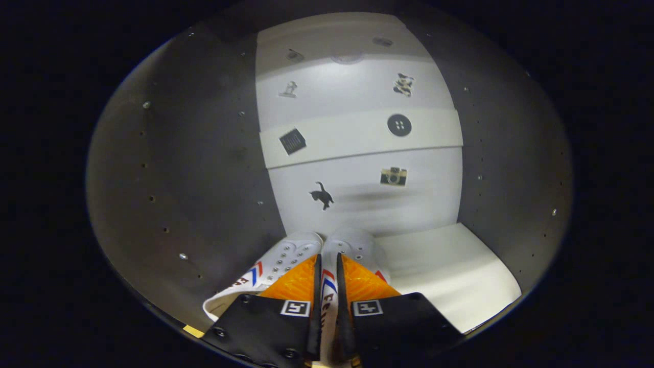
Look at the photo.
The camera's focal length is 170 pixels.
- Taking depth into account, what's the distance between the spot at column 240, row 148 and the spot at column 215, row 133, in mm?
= 55
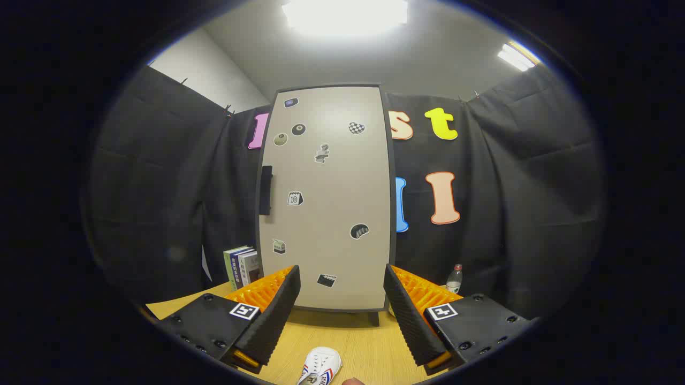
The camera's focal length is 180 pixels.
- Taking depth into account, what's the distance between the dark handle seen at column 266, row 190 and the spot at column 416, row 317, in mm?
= 456
